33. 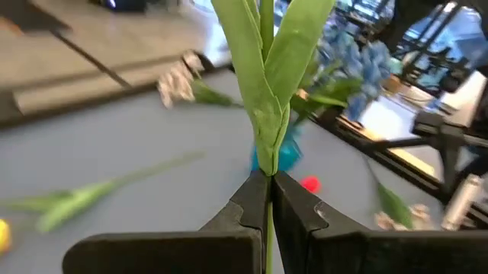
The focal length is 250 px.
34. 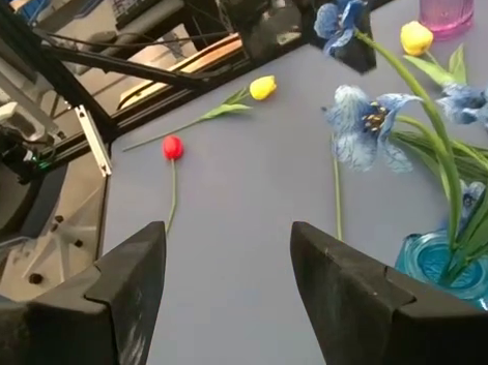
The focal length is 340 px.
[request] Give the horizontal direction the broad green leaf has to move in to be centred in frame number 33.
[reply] left
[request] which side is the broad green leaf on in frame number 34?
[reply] right
